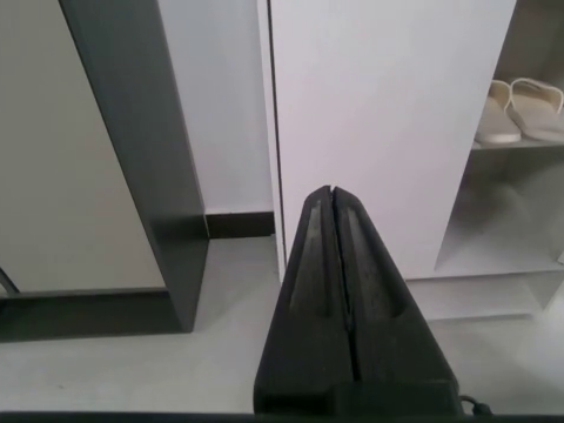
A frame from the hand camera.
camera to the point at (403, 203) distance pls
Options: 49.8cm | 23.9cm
49.8cm
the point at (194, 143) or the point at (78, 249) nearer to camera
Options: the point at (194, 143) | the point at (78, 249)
the point at (78, 249)
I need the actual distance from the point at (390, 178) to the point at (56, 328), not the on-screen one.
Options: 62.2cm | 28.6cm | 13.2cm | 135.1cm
62.2cm
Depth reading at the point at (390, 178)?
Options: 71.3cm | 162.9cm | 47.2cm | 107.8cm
47.2cm
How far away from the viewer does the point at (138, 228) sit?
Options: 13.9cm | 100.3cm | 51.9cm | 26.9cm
51.9cm
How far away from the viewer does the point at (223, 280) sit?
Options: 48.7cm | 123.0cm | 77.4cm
77.4cm
